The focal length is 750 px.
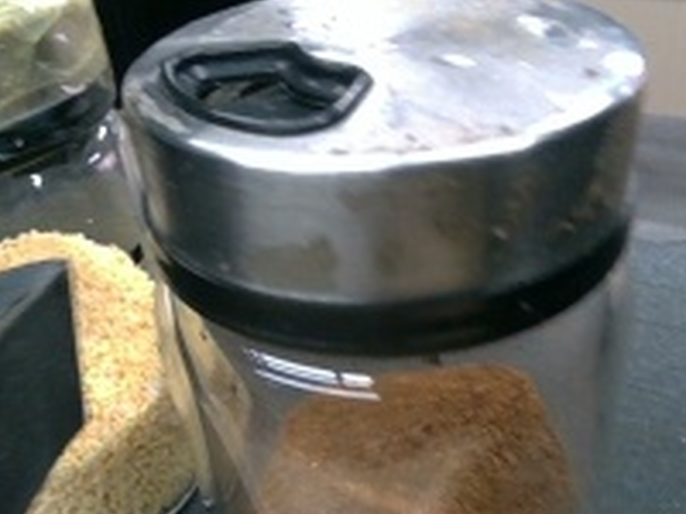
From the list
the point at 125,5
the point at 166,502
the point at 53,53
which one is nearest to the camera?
the point at 53,53

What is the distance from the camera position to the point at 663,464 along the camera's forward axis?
16.3 cm

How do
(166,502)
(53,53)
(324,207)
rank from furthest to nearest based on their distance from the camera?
(166,502) → (53,53) → (324,207)

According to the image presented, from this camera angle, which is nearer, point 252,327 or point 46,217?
point 252,327

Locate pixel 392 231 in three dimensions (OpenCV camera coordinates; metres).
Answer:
(0.004, -0.002, 0.061)

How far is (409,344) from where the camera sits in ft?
0.22

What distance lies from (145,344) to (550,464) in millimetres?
83

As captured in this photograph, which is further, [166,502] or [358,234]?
[166,502]

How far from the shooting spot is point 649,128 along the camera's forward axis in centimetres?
214.9

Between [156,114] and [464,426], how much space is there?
0.142ft

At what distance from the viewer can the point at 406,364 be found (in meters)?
0.07

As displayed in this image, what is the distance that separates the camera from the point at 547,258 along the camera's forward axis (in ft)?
0.22

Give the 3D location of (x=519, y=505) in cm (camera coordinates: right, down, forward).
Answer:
(2.0, 2.8, 8.5)

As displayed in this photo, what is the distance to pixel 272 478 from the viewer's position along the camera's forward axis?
85mm

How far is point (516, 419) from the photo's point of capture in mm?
78

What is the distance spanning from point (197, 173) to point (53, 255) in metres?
0.07

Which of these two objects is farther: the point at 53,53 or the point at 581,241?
the point at 53,53

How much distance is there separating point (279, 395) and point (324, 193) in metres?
0.03

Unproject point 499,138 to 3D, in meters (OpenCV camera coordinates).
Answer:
(0.013, -0.010, 0.060)

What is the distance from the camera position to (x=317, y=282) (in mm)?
65

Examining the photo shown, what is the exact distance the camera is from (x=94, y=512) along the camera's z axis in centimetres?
14.5

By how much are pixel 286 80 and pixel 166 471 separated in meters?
0.11

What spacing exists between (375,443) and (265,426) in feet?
0.04
